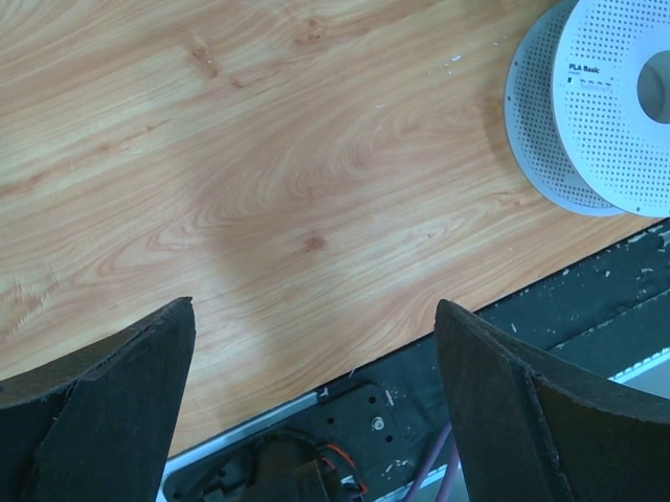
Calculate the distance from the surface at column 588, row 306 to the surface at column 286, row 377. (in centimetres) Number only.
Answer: 29.0
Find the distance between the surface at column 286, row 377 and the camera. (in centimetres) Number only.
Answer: 38.6
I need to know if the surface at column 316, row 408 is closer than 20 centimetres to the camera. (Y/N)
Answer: N
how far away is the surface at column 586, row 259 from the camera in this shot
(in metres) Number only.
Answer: 0.431
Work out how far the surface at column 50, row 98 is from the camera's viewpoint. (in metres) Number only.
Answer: 0.331
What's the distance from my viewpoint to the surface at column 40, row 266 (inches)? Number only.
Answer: 13.4
